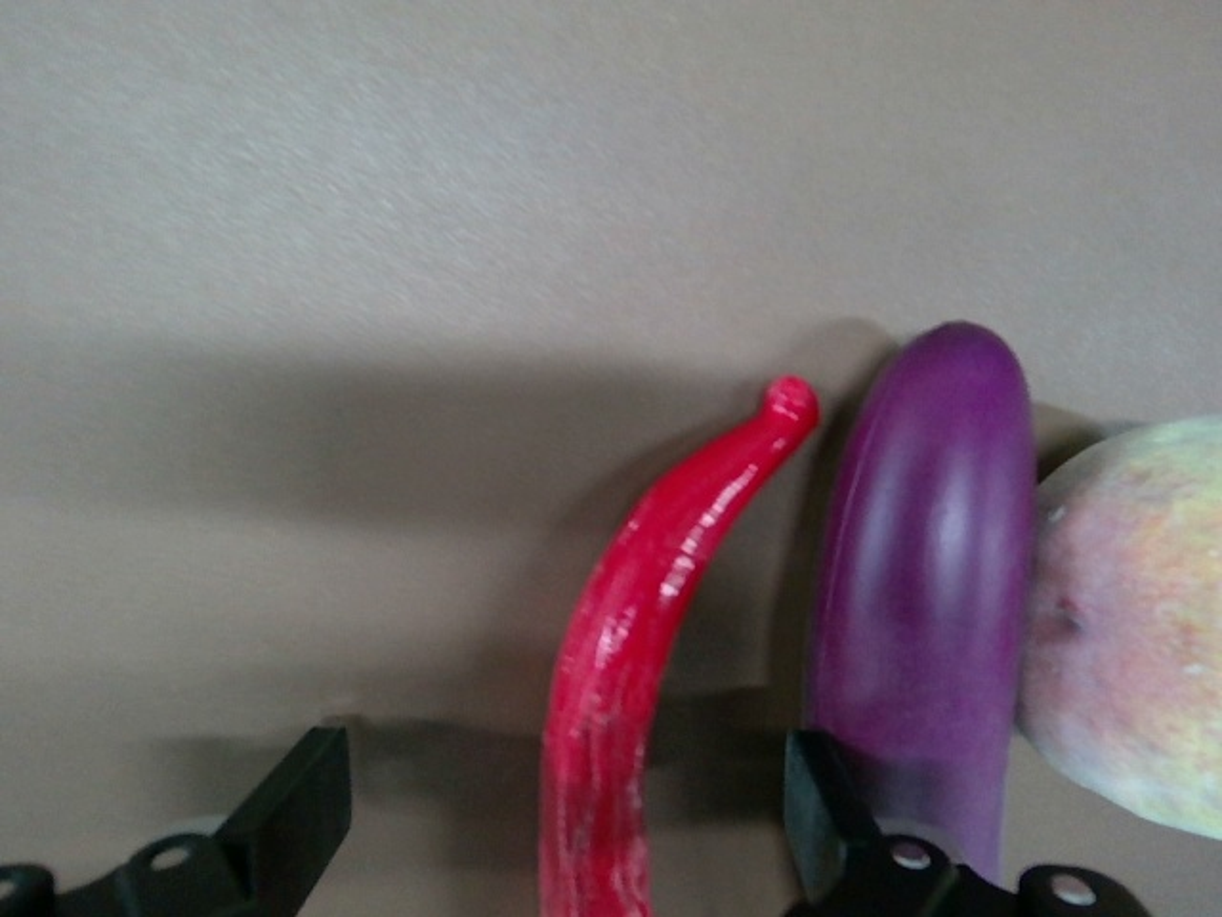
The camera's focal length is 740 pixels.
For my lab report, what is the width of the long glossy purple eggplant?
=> From the image, the width of the long glossy purple eggplant is estimated at 3.5 centimetres.
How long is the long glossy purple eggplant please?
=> The overall length of the long glossy purple eggplant works out to 8.9 centimetres.
